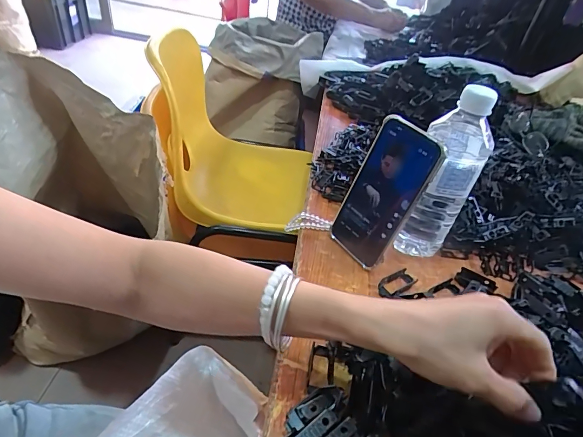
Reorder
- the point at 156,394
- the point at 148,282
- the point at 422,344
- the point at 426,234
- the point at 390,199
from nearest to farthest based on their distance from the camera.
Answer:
the point at 422,344 < the point at 148,282 < the point at 156,394 < the point at 390,199 < the point at 426,234

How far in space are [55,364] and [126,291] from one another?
2.580 feet

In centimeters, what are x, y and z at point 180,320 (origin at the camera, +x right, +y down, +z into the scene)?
(-8.9, 8.2, 30.3)

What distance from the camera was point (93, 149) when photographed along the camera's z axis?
2.213 ft

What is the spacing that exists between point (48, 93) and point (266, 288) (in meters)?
0.638

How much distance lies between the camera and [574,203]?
1.749ft

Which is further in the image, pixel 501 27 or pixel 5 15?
pixel 5 15

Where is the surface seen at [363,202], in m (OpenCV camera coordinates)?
(0.086, -0.020, 0.453)

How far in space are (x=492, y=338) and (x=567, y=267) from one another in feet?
1.148

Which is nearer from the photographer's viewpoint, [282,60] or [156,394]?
[156,394]

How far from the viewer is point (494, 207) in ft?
1.708

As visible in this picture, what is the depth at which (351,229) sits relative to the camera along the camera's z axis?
467mm

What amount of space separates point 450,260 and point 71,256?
1.395ft

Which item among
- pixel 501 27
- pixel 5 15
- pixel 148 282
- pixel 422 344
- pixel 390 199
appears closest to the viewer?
pixel 422 344

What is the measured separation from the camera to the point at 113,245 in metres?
0.292

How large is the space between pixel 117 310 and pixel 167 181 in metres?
0.356

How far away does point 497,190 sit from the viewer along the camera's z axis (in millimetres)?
527

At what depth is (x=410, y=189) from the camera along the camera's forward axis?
15.84 inches

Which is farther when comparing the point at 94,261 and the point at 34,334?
the point at 34,334

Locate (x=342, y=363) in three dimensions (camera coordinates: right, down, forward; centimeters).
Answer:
(4.8, 13.8, 35.9)

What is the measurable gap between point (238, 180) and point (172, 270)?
0.663 meters

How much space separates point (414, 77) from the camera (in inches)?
30.22

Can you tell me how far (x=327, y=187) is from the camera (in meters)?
0.568
